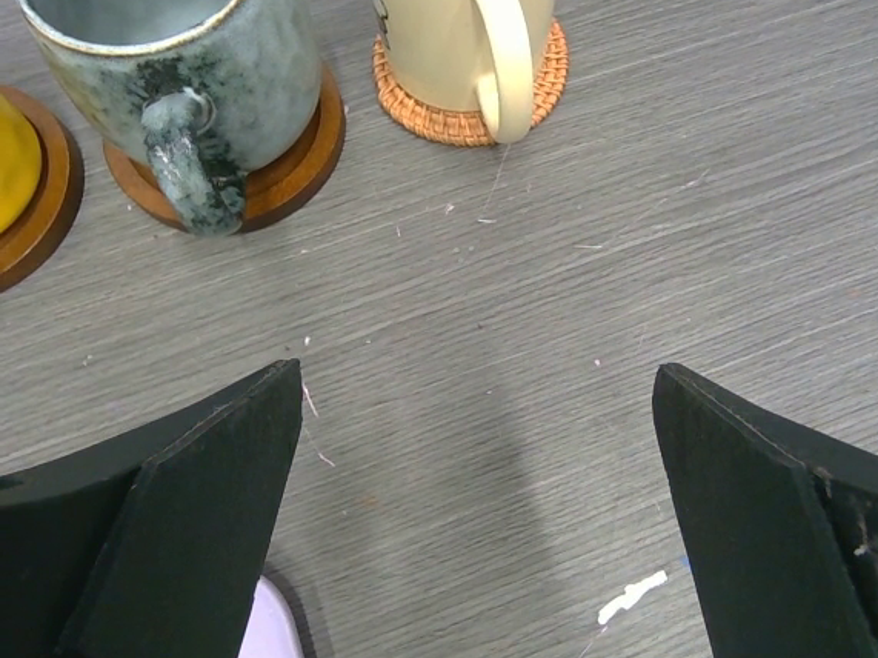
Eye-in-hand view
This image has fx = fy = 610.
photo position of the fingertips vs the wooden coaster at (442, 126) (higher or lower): Lower.
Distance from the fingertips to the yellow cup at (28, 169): 23 cm.
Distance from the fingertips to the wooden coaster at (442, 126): 17 cm.
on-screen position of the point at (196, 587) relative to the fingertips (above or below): Below.
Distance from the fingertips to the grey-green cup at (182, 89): 14 cm.
